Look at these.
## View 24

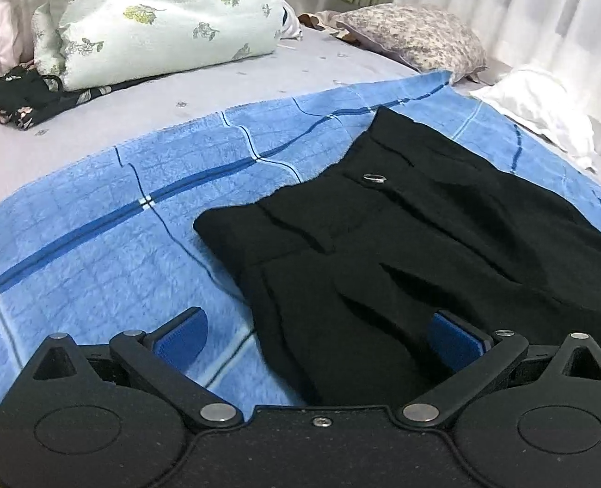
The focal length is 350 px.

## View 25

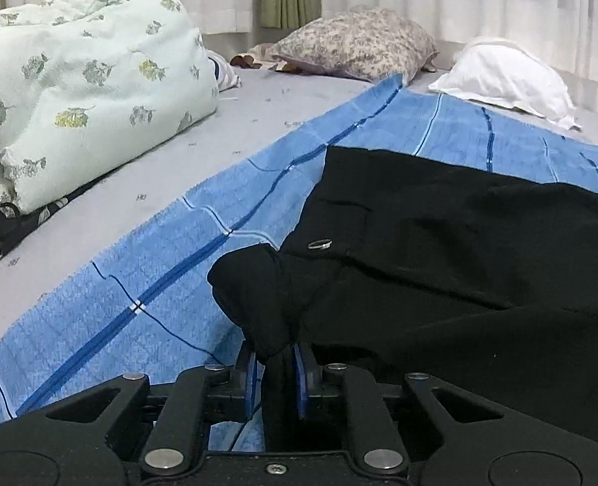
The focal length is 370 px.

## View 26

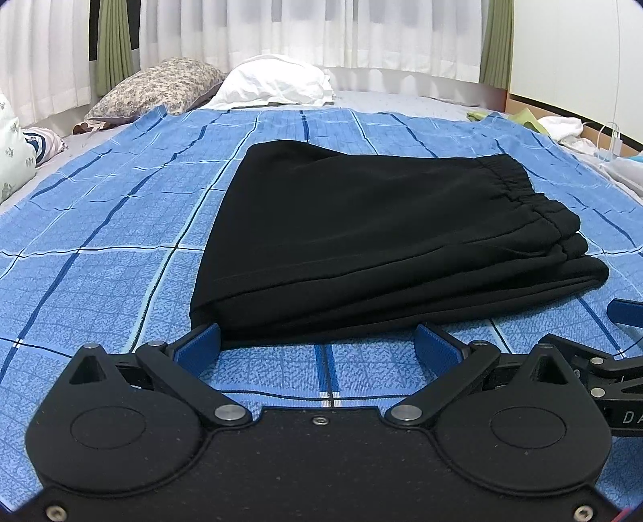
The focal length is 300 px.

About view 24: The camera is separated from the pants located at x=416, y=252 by 7.8 inches.
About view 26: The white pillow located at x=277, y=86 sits 35.2 inches from the camera.
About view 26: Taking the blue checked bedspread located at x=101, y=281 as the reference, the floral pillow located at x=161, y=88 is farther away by 26.2 inches.
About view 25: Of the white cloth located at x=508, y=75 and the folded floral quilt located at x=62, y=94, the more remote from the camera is the white cloth.
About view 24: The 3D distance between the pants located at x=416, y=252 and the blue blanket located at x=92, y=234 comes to 7.3 inches.
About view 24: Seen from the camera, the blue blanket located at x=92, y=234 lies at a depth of 6.4 inches.
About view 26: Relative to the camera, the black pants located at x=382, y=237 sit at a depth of 7.4 inches.
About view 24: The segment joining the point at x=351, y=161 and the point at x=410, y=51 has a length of 31.0 inches.
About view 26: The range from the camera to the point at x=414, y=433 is 2.1 inches.
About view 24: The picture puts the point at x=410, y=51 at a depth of 32.9 inches.
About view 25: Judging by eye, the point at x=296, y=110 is 25.9 inches from the camera.
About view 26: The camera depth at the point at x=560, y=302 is 6.4 inches.
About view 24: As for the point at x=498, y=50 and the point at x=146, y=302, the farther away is the point at x=498, y=50.
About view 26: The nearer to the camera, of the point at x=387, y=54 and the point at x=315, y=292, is the point at x=315, y=292.
